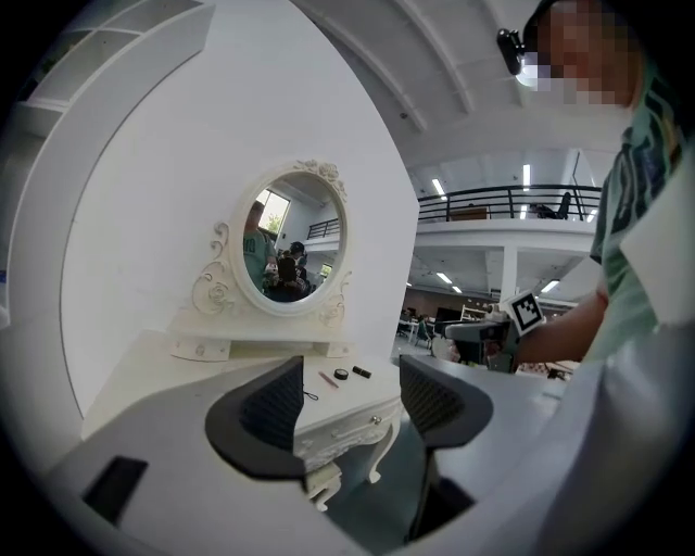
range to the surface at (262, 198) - 0.54 m.
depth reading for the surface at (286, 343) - 0.64 m.
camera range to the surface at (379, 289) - 1.07 m.
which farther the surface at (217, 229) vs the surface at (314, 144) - The surface at (314, 144).
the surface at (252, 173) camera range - 0.49 m.
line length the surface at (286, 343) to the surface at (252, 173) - 0.68 m.
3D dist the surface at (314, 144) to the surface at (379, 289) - 0.90 m.
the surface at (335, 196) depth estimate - 0.75 m.
